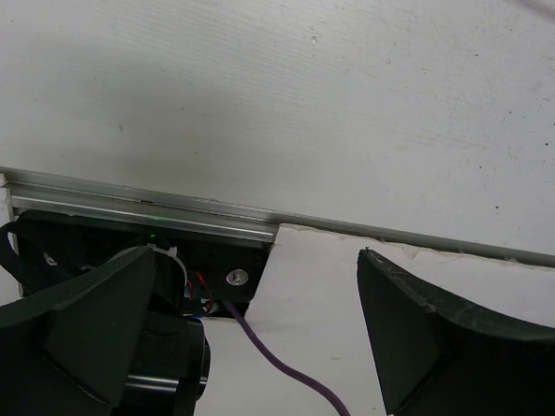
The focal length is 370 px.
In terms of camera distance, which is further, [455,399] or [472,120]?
[472,120]

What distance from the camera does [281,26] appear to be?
230 millimetres

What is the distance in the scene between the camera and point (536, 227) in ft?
1.205

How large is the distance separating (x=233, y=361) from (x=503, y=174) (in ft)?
1.106

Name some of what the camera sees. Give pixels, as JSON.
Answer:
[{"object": "purple cable", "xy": [297, 375]}]

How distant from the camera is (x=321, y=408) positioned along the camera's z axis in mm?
512

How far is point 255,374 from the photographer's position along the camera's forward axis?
44.1cm

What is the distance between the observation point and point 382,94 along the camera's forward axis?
266 millimetres

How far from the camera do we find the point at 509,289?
0.409m

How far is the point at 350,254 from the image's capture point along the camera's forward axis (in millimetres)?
345

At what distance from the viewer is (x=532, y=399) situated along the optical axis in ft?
0.182

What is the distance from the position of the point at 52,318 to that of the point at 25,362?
1.1cm

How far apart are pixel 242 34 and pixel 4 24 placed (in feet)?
0.449

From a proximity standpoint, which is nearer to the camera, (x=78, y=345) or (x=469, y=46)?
(x=78, y=345)

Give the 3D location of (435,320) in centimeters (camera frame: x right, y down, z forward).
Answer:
(3.5, 2.5, 8.0)

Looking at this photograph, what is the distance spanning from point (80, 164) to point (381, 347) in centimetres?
23.9

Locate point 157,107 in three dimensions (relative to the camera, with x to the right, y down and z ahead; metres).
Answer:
(-0.081, -0.068, 0.246)
